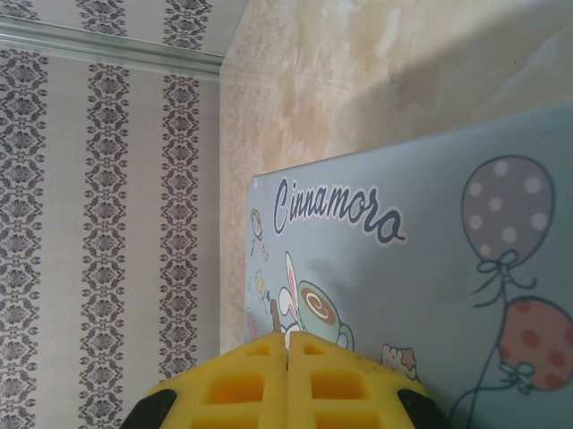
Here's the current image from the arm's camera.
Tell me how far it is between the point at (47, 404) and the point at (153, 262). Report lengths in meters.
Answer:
0.290 m.
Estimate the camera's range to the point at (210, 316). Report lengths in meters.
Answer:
0.701 m.
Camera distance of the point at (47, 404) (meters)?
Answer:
0.593 m.
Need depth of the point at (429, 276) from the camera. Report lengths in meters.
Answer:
0.074 m.
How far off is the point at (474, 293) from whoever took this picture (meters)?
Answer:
0.064 m.
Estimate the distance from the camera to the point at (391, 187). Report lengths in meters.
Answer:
0.086 m.
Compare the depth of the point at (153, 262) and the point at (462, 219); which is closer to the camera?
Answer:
The point at (462, 219).
